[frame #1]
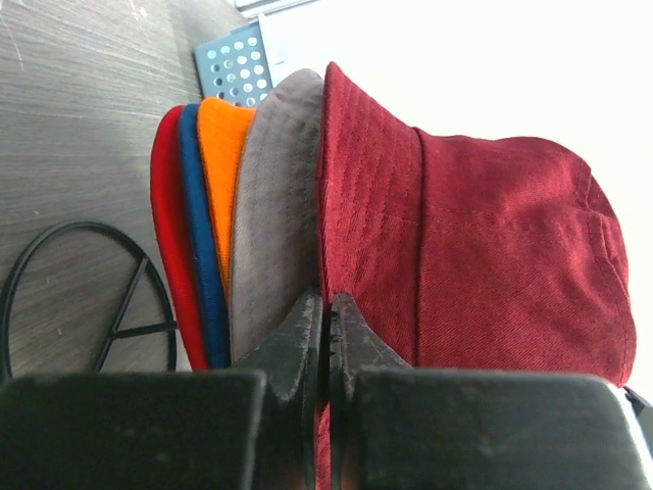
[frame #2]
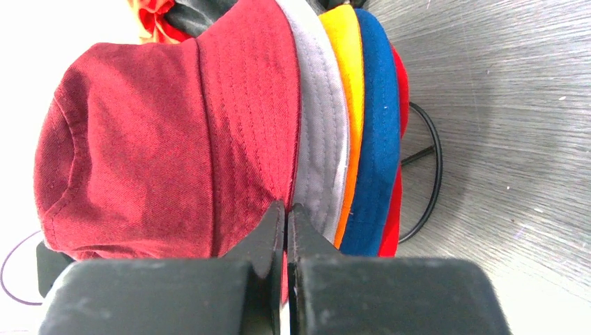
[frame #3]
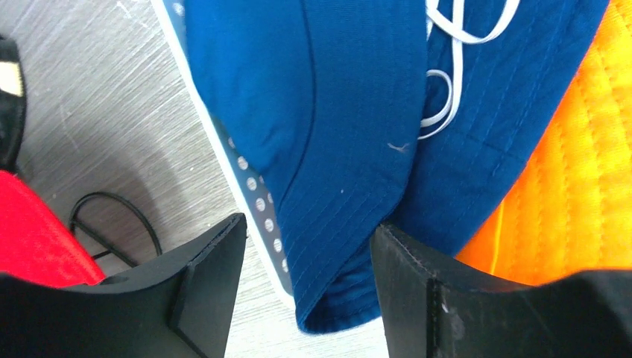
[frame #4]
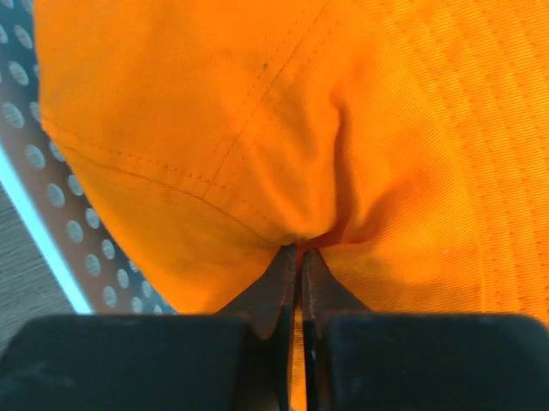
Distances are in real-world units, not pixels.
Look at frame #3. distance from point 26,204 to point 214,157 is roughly 0.140 meters
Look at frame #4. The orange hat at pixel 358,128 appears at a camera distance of 0.111 meters.
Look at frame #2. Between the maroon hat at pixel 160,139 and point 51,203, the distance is 0.070 meters.
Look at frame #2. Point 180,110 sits 0.153 meters from the camera.
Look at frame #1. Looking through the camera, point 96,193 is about 0.277 meters away.
